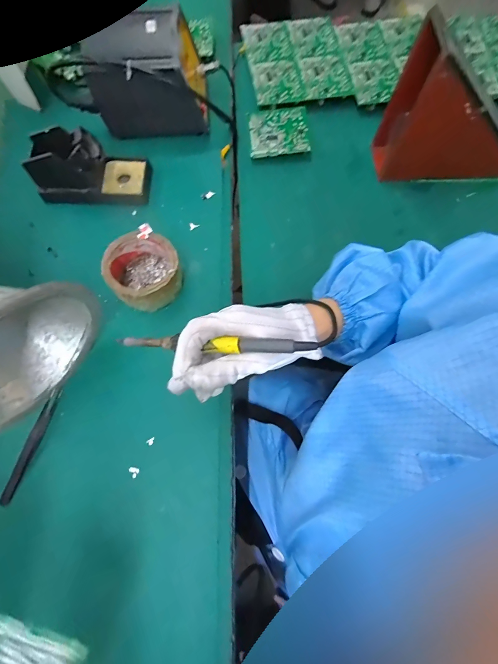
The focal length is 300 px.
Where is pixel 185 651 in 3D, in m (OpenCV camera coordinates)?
(-0.062, 0.311, 0.295)

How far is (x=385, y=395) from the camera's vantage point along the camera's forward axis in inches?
9.30

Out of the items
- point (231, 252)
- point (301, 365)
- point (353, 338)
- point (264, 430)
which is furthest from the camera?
point (301, 365)

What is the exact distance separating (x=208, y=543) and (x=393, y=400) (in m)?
0.255

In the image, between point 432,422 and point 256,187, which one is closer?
point 432,422

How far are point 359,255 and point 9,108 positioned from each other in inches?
22.96

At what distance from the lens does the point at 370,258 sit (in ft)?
1.052

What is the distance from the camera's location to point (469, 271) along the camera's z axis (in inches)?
11.21

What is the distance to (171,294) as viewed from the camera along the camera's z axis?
382 millimetres

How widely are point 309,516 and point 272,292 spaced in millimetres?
336

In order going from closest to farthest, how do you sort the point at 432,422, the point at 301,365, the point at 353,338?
the point at 432,422, the point at 353,338, the point at 301,365

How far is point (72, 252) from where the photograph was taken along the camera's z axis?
0.426m

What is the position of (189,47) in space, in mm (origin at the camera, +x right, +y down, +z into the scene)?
(-89, -426, 454)

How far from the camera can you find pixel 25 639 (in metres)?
0.198

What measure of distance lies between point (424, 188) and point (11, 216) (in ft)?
2.054

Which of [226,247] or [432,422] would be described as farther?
[226,247]

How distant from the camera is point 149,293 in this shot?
13.97 inches

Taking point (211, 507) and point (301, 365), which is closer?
point (211, 507)

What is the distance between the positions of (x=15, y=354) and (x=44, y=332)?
35 mm

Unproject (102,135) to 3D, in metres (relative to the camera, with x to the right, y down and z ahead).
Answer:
(-0.229, -0.308, 0.476)

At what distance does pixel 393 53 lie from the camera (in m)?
0.542

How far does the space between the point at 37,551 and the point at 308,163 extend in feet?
2.051

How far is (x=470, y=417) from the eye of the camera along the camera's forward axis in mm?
178
